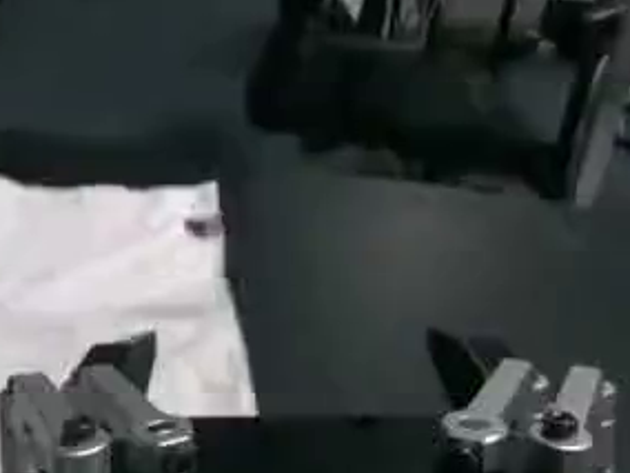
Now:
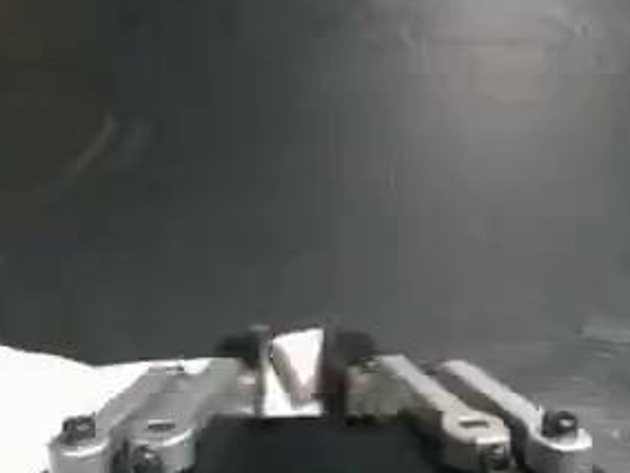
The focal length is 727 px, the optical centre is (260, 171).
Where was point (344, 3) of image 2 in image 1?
[227, 196]
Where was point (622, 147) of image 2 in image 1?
[394, 318]
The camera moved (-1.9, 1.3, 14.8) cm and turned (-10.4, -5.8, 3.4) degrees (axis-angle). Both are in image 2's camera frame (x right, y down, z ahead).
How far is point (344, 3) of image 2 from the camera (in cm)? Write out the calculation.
Match in image 1: (227, 196)
Lens distortion: small
Corrected for the turn = (227, 196) rotated by (10.4, 5.8, -3.4) degrees = (298, 63)
Disparity in y = 63 − 3 = 60 px
Pixels from centre = 63 − 171 = -108 px
Depth = (focal length × move down − pixels from centre × move ahead) ÷ disparity = (727 × 1.3 − (-108) × 14.8) ÷ 60 = (945.1 − (-1598.4)) ÷ 60 = 2543.5 ÷ 60 = 42.4 cm
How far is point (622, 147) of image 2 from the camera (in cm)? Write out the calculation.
Match in image 1: (394, 318)
Lens distortion: small
Corrected for the turn = (394, 318) rotated by (10.4, 5.8, -3.4) degrees = (473, 176)
Disparity in x = 473 − 622 = -149 px
Pixels from centre = 473 − 260 = 213 px
Depth = (focal length × move right − pixels from centre × move ahead) ÷ disparity = (727 × (-1.9) − 213 × 14.8) ÷ (-149) = (-1381.3 − 3152.4) ÷ (-149) = -4533.7 ÷ (-149) = 30.4 cm
